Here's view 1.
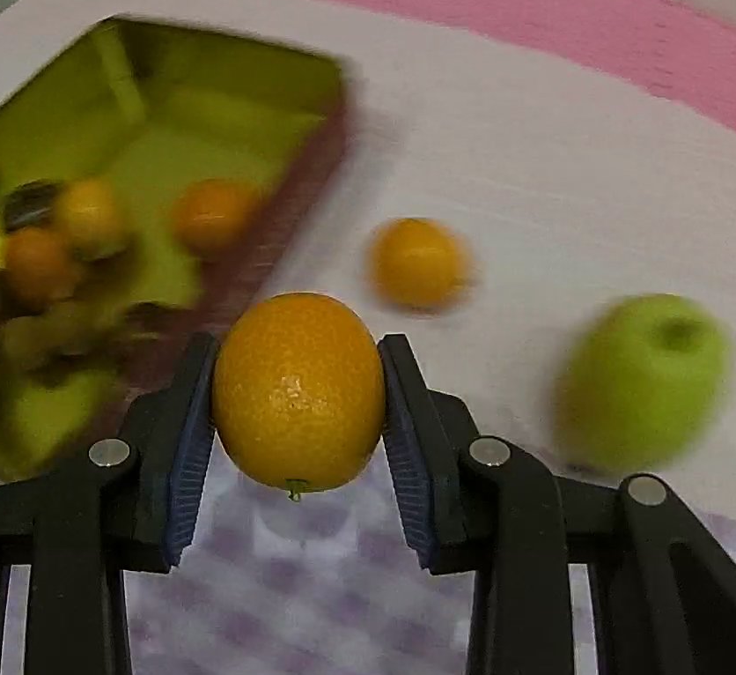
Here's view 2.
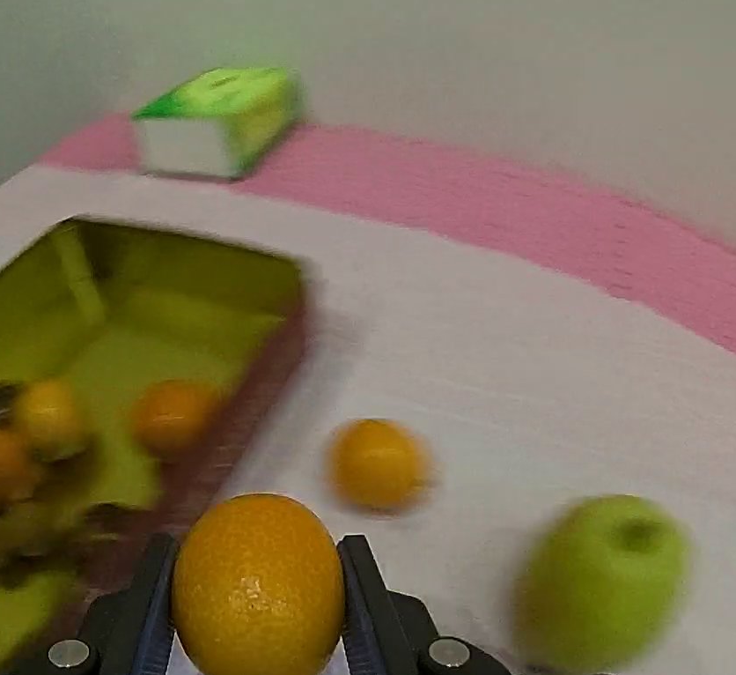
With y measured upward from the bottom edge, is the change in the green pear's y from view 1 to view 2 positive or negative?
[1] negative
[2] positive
1
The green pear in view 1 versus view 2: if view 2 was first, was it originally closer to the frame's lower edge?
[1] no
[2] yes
2
